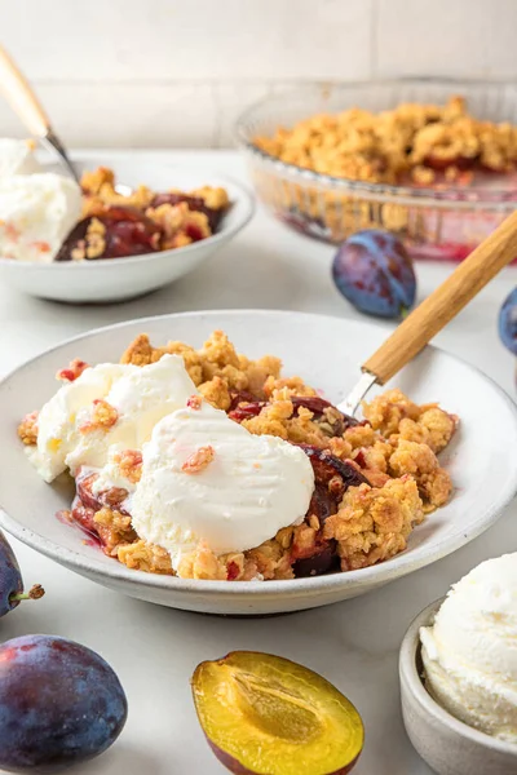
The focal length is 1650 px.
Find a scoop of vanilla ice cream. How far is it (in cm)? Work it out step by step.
Position in the image: (219, 488)
Endpoints: (136, 488), (313, 481)
Span in pixels = √((313 − 136)² + (488 − 481)²) = 177 px
Real span ≈ 6.0 cm
Depth = focal length × real span ÷ span in pixels = 1650 × 6.0 ÷ 177 = 55.9 cm
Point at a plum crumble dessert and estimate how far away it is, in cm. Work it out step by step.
Position in the image: (235, 463)
Endpoints: (18, 432), (449, 494)
Span in pixels = √((449 − 18)² + (494 − 432)²) = 435 px
Real span ≈ 15.4 cm
Depth = focal length × real span ÷ span in pixels = 1650 × 15.4 ÷ 435 = 58.4 cm
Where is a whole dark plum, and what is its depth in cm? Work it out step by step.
Position in the image: (375, 274)
Endpoints: (350, 237), (403, 313)
Span in pixels = √((403 − 350)² + (313 − 237)²) = 93 px
Real span ≈ 4.6 cm
Depth = focal length × real span ÷ span in pixels = 1650 × 4.6 ÷ 93 = 81.6 cm
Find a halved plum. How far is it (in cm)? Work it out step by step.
Position in the image: (275, 717)
Endpoints: (191, 683), (361, 749)
Span in pixels = √((361 − 191)² + (749 − 683)²) = 182 px
Real span ≈ 5.6 cm
Depth = focal length × real span ÷ span in pixels = 1650 × 5.6 ÷ 182 = 50.8 cm
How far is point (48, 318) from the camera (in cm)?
83.5
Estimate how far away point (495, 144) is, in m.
1.009
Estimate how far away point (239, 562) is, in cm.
55.3
